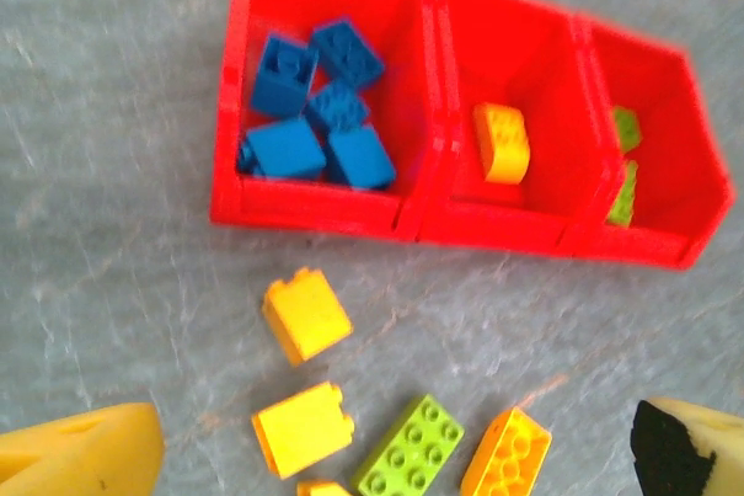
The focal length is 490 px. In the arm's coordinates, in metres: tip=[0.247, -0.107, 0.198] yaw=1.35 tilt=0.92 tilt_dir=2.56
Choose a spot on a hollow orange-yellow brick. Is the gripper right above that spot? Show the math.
Hollow orange-yellow brick: pixel (498, 481)
Spot straight below the gripper: (254, 436)
Offset right in the image ≈ 0.140 m
Offset up in the image ≈ -0.024 m
Image right, in the arm's axes = (cos(yaw), sin(yaw)) = (cos(1.35), sin(1.35)) = (0.219, 0.976)
Image up, in the arm's axes = (-sin(yaw), cos(yaw)) = (-0.976, 0.219)
Move = offset right * image right + offset up * image up = 0.140 * (0.219, 0.976) + (-0.024) * (-0.976, 0.219) = (0.054, 0.131) m
Target = tip + move = (0.247, -0.107) + (0.054, 0.131) = (0.301, 0.024) m
Distance to move = sqrt(0.054^2 + 0.131^2) = 0.142 m
Lined up (within 0.02 m)? 0.142 >= 0.02, so no
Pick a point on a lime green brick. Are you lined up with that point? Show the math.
Lime green brick: pixel (397, 473)
Spot straight below the gripper: (254, 436)
Offset right in the image ≈ 0.077 m
Offset up in the image ≈ -0.018 m
Image right, in the arm's axes = (cos(yaw), sin(yaw)) = (cos(1.35), sin(1.35)) = (0.219, 0.976)
Image up, in the arm's axes = (-sin(yaw), cos(yaw)) = (-0.976, 0.219)
Move = offset right * image right + offset up * image up = 0.077 * (0.219, 0.976) + (-0.018) * (-0.976, 0.219) = (0.034, 0.071) m
Target = tip + move = (0.247, -0.107) + (0.034, 0.071) = (0.281, -0.036) m
Distance to move = sqrt(0.034^2 + 0.071^2) = 0.079 m
Lined up (within 0.02 m)? 0.079 >= 0.02, so no
